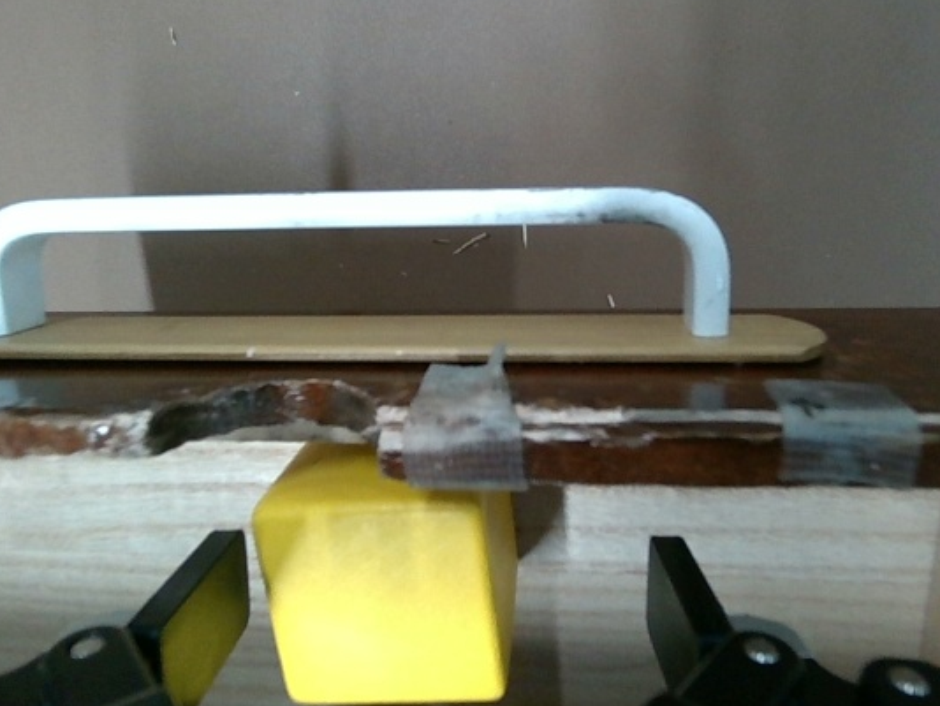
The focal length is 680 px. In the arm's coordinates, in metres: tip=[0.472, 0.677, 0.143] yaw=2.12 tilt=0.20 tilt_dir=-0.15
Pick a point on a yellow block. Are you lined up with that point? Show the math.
Yellow block: pixel (393, 592)
Where the gripper would land: (454, 551)
Offset right in the image ≈ -0.009 m
Offset up in the image ≈ 0.007 m (measured parallel to the ground, though from here the point appears below the landing spot)
Image right, in the arm's axes = (cos(yaw), sin(yaw)) = (cos(2.12), sin(2.12)) = (-0.522, 0.853)
Image up, in the arm's axes = (-sin(yaw), cos(yaw)) = (-0.853, -0.522)
Move = offset right × image right + offset up × image up = -0.009 × (-0.522, 0.853) + 0.007 × (-0.853, -0.522) = (-0.001, -0.011) m
Target = tip + move = (0.472, 0.677) + (-0.001, -0.011) = (0.471, 0.666) m
Length of the move = √((-0.001)² + (-0.011)²) = 0.011 m
Lined up (within 0.02 m)? 0.011 < 0.02, so yes
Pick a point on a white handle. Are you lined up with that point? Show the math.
White handle: pixel (347, 215)
Where the gripper would land: (454, 551)
Offset right in the image ≈ -0.020 m
Offset up in the image ≈ 0.081 m
Image right, in the arm's axes = (cos(yaw), sin(yaw)) = (cos(2.12), sin(2.12)) = (-0.522, 0.853)
Image up, in the arm's axes = (-sin(yaw), cos(yaw)) = (-0.853, -0.522)
Move = offset right × image right + offset up × image up = -0.020 × (-0.522, 0.853) + 0.081 × (-0.853, -0.522) = (-0.059, -0.059) m
Target = tip + move = (0.472, 0.677) + (-0.059, -0.059) = (0.413, 0.618) m
Length of the move = √((-0.059)² + (-0.059)²) = 0.083 m
Lined up (within 0.02 m)? 0.083 ≥ 0.02, so no
